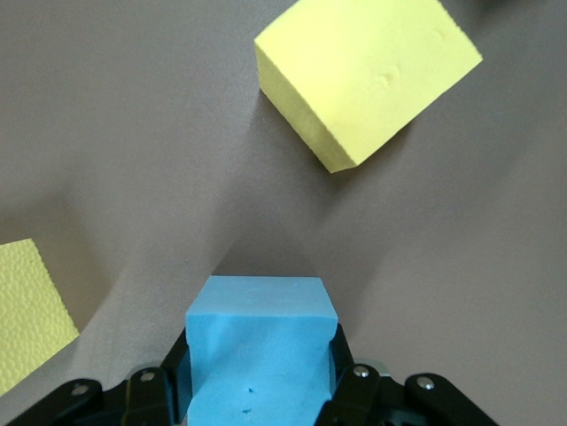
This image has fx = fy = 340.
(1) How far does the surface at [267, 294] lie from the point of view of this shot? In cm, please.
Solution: The surface at [267, 294] sits about 15.6 centimetres away.
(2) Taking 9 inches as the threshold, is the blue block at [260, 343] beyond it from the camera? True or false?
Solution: false
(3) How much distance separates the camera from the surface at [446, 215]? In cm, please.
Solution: Roughly 18.9 centimetres.
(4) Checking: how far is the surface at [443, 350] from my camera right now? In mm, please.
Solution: Roughly 196 millimetres from the viewpoint.
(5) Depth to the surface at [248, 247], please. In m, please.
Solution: Somewhere near 0.187 metres.
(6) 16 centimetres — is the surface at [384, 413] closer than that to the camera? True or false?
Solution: true
